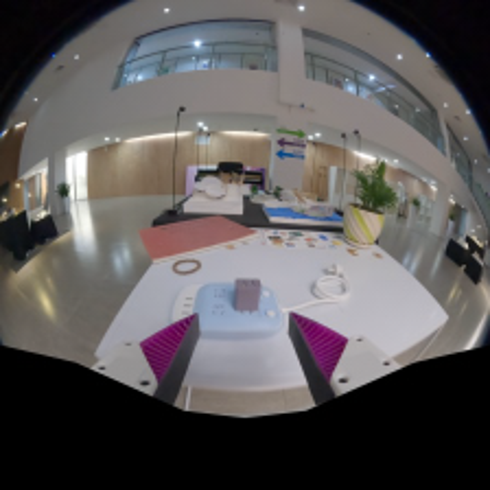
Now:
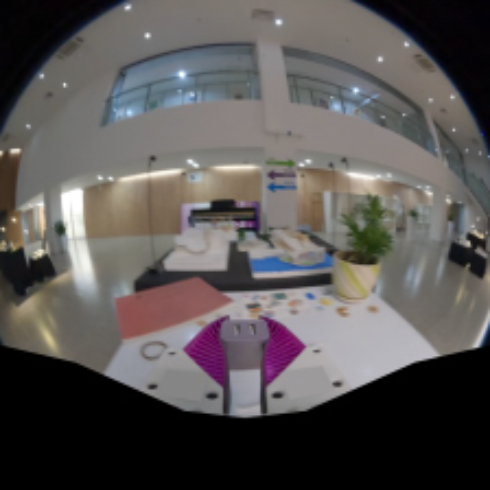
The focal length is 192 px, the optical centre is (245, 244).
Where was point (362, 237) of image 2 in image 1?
[370, 189]
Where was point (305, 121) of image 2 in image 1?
[318, 97]
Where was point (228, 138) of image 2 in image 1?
[241, 104]
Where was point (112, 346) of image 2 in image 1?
[115, 299]
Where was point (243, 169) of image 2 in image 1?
[252, 136]
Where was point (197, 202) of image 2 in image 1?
[203, 164]
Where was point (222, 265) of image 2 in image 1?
[239, 210]
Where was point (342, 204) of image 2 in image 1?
[347, 180]
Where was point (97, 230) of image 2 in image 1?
[100, 191]
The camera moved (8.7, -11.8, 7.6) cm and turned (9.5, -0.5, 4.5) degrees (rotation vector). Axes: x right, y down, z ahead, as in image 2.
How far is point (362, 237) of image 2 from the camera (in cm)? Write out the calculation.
In image 1: (370, 189)
Lens distortion: too large to triangulate
Depth by eye: about 52.4 cm
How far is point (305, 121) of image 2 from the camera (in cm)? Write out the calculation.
In image 1: (318, 97)
Lens distortion: too large to triangulate
Depth by eye: about 319.6 cm
